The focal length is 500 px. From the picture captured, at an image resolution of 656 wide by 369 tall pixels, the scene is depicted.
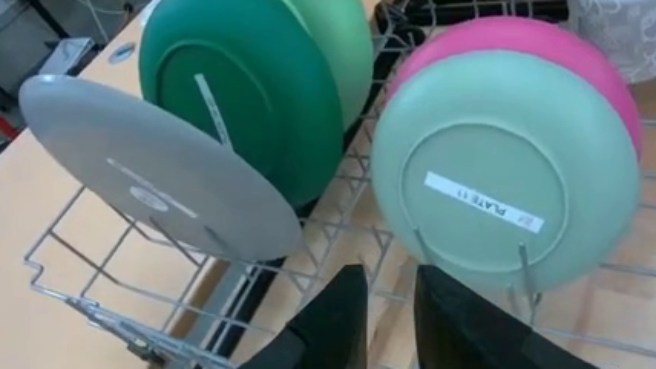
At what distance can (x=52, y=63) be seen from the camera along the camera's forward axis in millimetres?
2770

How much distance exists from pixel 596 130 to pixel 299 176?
0.261 metres

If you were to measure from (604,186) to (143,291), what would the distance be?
1.717ft

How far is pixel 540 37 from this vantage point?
319 mm

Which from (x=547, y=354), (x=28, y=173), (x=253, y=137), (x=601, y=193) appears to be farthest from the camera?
(x=28, y=173)

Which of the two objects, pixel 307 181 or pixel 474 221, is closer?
pixel 474 221

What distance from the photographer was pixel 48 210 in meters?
0.830

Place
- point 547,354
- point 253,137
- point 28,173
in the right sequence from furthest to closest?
point 28,173, point 253,137, point 547,354

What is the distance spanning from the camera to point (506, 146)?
12.55 inches

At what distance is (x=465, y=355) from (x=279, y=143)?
39.2 centimetres

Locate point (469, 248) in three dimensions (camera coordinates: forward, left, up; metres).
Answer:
(0.366, -0.105, -0.048)

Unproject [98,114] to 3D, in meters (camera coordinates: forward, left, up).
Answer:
(0.314, 0.144, 0.044)

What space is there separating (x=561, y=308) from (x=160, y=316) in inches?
17.19

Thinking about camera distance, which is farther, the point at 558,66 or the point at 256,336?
the point at 256,336

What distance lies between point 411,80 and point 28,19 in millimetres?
4053

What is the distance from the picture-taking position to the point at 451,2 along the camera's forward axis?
2.470ft

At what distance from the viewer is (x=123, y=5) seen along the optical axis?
320.2 centimetres

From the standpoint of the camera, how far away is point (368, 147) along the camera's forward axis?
2.097ft

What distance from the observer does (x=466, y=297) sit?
0.088m

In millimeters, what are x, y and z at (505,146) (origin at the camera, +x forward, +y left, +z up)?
(319, -114, 24)

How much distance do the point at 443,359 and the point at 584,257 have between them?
0.961 ft

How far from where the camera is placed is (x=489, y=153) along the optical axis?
32.7cm
